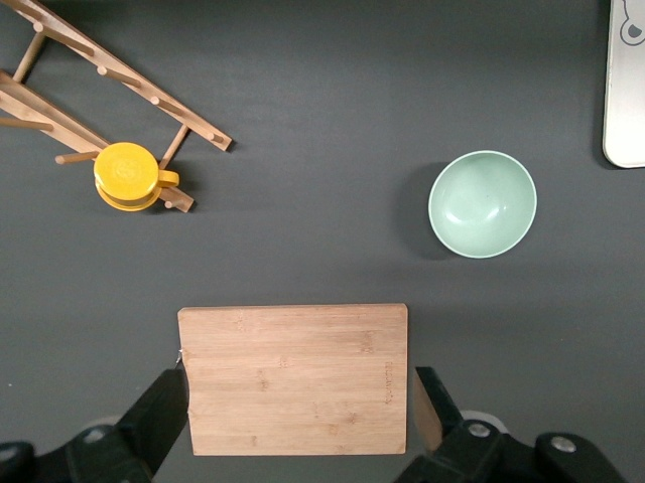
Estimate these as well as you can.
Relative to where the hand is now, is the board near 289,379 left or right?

Left

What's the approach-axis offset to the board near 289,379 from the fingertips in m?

Approx. 0.400 meters

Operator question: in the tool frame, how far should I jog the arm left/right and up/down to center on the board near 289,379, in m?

0.043 meters to the left, 0.173 meters down

